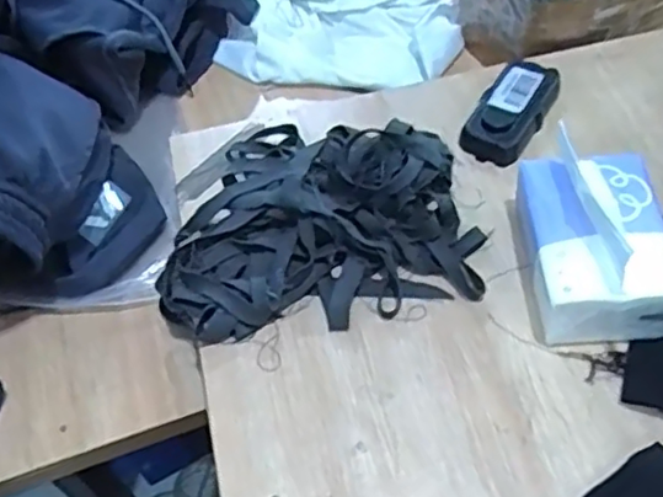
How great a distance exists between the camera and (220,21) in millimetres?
720

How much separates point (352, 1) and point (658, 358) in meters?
0.471

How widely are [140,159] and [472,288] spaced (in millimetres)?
353

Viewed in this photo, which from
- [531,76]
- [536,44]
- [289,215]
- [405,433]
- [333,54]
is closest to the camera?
[405,433]

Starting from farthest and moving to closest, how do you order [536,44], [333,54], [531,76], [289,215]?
[333,54] > [536,44] > [531,76] > [289,215]

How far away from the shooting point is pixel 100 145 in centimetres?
58.1

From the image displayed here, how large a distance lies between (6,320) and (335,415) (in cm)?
28.2

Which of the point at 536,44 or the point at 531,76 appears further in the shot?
the point at 536,44

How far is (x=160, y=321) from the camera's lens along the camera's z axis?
22.26 inches

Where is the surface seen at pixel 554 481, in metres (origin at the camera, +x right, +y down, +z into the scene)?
(0.131, 0.137, 0.436)

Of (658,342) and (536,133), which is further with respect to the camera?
(536,133)

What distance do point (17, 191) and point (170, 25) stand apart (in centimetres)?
27.5

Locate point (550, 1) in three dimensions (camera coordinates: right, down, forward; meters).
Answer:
(0.187, -0.211, 0.633)

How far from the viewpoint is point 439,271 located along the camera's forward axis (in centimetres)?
52.3

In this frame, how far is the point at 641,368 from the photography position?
18.66 inches

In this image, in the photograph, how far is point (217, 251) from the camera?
0.526 metres

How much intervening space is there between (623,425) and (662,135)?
0.256 meters

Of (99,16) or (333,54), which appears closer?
(99,16)

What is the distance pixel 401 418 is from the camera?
469 mm

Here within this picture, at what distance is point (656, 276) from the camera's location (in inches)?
17.78

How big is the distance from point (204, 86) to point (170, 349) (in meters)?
0.298

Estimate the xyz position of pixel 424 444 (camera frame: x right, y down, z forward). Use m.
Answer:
(0.058, 0.122, 0.458)

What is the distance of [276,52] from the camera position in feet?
2.339
